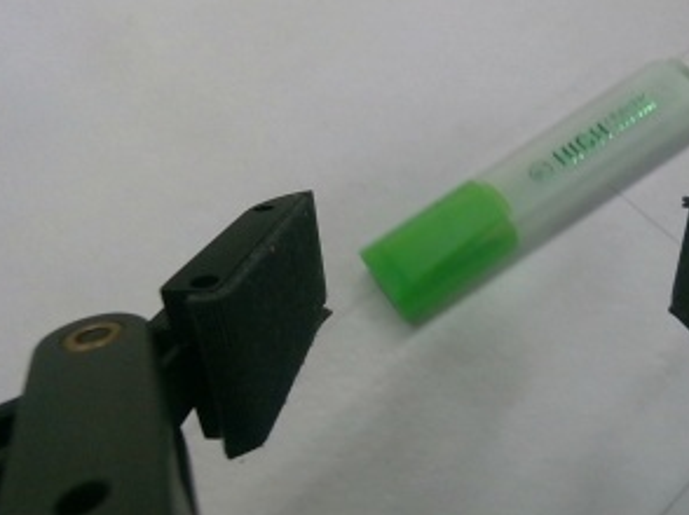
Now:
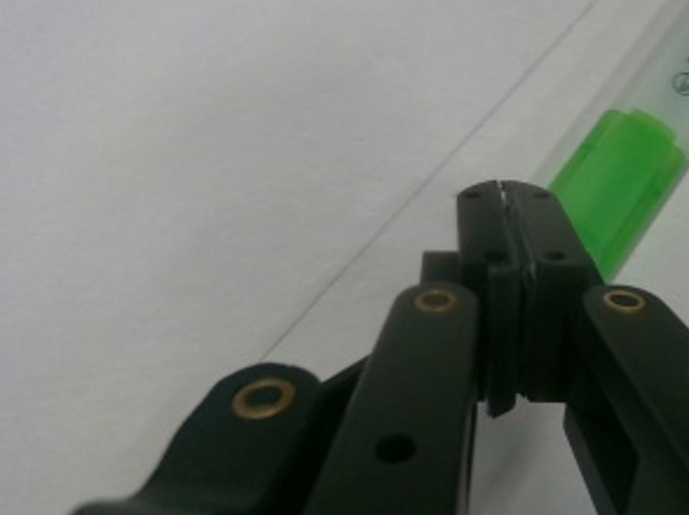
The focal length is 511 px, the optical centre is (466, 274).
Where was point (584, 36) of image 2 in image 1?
out of view
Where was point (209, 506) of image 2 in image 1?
on the gripper
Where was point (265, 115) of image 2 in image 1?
out of view
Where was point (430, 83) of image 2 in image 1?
out of view
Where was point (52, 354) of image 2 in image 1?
[482, 81]
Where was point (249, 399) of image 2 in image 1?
on the gripper
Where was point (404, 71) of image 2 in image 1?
out of view
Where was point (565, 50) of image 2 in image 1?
out of view
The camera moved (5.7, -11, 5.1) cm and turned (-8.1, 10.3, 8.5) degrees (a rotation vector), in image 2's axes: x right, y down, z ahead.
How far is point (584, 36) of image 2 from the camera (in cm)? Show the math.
Same point in image 1: out of view, so can't triangulate
Depth by eye ≈ 14.7 cm
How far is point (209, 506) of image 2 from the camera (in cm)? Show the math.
Same point in image 1: it moves with the camera, so can't triangulate
Depth by eye ≈ 4.9 cm
